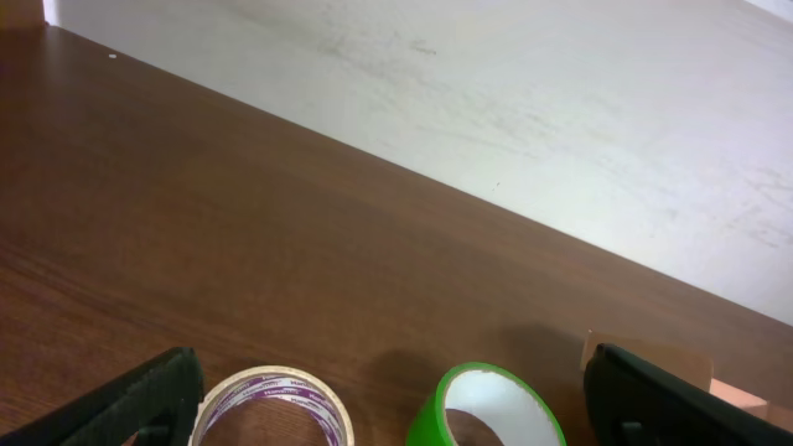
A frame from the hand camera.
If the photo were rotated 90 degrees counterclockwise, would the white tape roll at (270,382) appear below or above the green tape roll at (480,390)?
below
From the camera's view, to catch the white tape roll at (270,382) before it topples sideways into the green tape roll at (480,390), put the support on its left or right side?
right
